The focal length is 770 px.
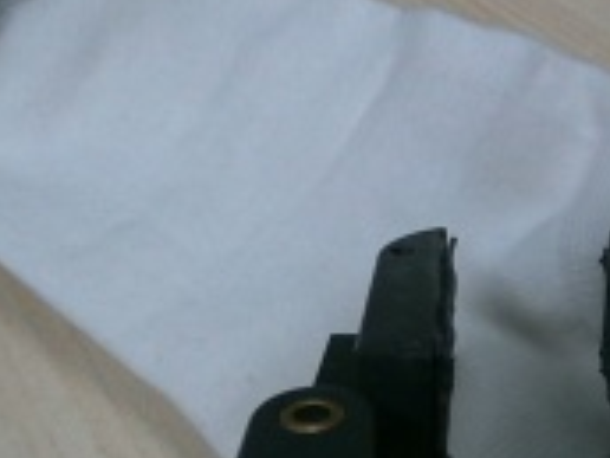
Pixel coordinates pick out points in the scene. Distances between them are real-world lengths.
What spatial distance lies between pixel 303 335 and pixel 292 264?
14 millimetres

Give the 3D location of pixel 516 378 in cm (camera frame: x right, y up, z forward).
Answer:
(2.7, -1.9, 9.5)

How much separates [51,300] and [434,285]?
0.270ft

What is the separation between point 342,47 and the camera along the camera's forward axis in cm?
14.9

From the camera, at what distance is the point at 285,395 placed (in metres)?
0.071

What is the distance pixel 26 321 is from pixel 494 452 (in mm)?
92

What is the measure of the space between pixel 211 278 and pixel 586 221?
5.9 cm

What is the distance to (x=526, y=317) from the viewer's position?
9.9 centimetres

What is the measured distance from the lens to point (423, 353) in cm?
7.1

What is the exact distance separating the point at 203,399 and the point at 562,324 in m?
0.051

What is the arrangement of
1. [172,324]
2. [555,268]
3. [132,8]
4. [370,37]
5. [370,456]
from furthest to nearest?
[132,8], [370,37], [172,324], [555,268], [370,456]

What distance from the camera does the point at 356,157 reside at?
0.131 meters

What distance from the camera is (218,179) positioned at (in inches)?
5.47

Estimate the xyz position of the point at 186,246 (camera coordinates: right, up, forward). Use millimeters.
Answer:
(-19, -3, 132)

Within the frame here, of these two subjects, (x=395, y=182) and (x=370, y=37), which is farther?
(x=370, y=37)

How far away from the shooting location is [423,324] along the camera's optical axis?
75 mm

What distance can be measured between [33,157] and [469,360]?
0.312 ft

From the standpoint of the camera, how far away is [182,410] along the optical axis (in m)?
0.118

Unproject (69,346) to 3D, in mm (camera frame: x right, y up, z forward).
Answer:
(-39, -20, 142)

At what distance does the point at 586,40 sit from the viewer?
145mm

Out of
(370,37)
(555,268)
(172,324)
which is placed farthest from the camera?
(370,37)

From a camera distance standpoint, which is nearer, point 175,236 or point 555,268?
point 555,268

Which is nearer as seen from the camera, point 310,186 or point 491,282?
point 491,282
